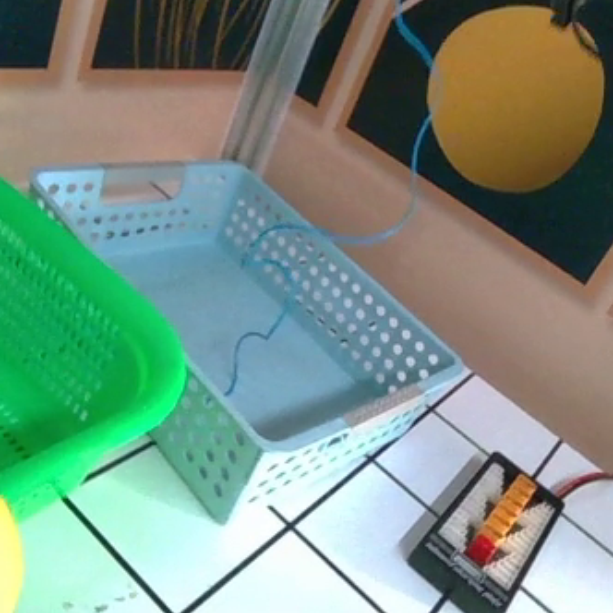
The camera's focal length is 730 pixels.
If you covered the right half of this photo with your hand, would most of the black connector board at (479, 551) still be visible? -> no
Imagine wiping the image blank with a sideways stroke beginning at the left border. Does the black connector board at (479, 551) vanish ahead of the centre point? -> no
